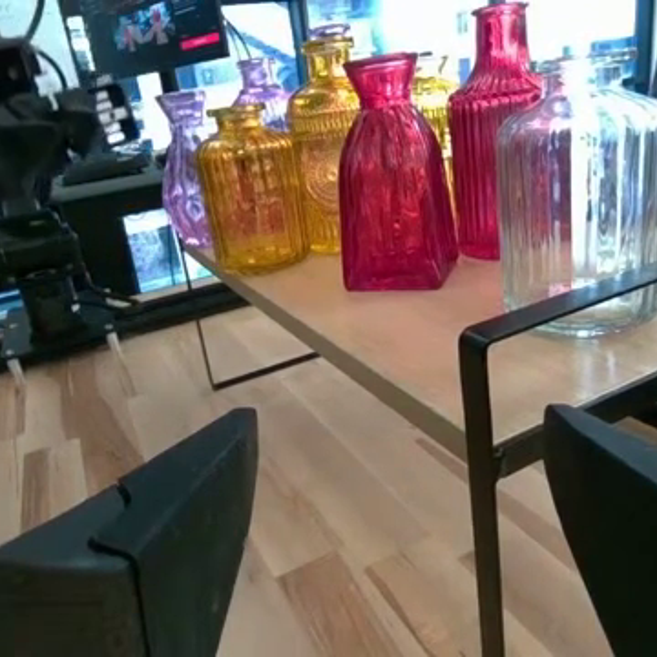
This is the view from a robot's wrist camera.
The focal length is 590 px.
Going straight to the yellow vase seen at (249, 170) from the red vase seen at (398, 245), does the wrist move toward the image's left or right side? left
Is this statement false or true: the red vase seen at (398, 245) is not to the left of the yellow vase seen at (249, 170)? true
